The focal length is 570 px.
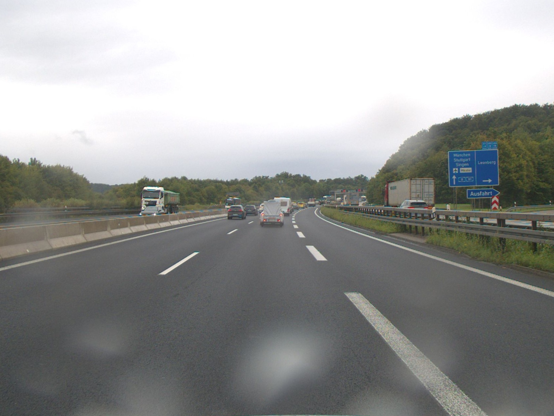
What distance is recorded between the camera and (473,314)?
8199mm

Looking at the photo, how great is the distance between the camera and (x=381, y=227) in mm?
34772

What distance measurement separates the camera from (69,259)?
52.8ft

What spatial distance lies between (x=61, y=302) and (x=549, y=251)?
11.4 metres

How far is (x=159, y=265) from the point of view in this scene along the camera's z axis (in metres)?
14.8

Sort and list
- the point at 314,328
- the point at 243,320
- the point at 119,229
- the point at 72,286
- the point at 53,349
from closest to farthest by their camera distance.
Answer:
the point at 53,349 → the point at 314,328 → the point at 243,320 → the point at 72,286 → the point at 119,229

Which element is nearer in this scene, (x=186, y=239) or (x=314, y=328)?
(x=314, y=328)

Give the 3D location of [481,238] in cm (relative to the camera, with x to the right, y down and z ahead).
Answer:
(700, 99, 1937)

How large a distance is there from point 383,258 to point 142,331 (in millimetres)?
10950

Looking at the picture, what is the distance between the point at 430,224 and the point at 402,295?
1605 centimetres

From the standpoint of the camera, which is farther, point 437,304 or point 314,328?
point 437,304

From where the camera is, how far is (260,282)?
453 inches

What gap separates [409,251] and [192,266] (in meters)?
8.58

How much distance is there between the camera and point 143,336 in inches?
267

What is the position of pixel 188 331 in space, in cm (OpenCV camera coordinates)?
(-110, 146, 708)

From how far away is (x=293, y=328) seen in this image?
281 inches

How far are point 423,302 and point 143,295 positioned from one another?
4692 mm

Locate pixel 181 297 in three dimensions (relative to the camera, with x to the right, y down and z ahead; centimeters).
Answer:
(-164, 145, 975)

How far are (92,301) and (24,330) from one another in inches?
83.7

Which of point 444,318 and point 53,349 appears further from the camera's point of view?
point 444,318

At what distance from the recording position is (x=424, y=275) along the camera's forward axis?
12.8 meters

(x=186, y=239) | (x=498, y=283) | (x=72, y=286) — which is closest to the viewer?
(x=72, y=286)

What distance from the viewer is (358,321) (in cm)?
769
